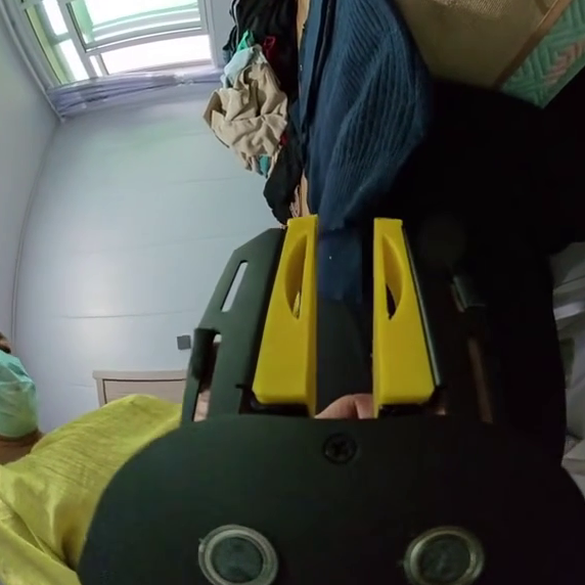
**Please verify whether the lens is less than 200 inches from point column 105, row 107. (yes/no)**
Yes.

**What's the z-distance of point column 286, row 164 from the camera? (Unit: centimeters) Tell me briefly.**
The camera is separated from point column 286, row 164 by 86.0 centimeters.

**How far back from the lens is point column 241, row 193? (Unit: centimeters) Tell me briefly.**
Along the camera's viewing axis, point column 241, row 193 is 237.5 centimeters out.

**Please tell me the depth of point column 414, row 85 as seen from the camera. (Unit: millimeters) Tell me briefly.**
The depth of point column 414, row 85 is 147 millimeters.

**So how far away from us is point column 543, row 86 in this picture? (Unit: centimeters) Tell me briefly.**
The distance from the camera to point column 543, row 86 is 16.0 centimeters.

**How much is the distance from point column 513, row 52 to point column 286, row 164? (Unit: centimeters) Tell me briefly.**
Measured point to point, point column 513, row 52 and point column 286, row 164 are 78.3 centimeters apart.

